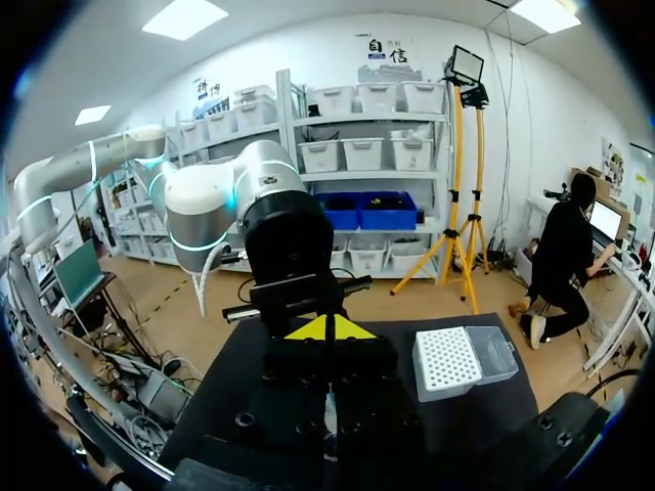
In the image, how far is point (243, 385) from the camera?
13.23 inches

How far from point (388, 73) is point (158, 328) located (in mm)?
3115

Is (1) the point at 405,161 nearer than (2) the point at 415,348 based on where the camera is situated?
No

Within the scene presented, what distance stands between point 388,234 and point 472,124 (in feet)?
4.47

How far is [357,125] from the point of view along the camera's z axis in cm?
165.4

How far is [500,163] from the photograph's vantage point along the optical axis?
1.57 metres

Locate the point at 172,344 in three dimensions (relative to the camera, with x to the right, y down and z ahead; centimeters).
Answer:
(-127.6, 83.9, 122.6)

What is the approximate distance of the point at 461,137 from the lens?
1101 mm

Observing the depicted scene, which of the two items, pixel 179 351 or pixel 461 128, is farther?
pixel 179 351

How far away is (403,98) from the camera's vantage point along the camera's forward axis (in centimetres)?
124.4

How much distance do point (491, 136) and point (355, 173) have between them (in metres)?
1.49

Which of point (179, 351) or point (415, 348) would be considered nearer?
point (415, 348)

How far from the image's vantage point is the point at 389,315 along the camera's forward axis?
1502 millimetres

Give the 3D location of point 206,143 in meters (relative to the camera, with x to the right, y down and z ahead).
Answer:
(-1.120, -0.854, 1.555)

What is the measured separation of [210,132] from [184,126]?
1.198 feet

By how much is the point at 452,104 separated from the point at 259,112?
4.747 feet

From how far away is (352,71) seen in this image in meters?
1.54

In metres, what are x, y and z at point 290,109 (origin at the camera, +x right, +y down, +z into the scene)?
(-0.298, -0.926, 1.329)

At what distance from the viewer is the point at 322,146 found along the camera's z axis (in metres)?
1.43

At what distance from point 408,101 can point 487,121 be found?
1.04 m

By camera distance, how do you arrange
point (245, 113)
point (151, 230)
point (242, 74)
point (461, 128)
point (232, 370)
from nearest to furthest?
point (232, 370) → point (461, 128) → point (245, 113) → point (242, 74) → point (151, 230)

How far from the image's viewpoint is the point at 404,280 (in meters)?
1.64

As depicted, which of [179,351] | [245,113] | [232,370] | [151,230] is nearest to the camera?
[232,370]
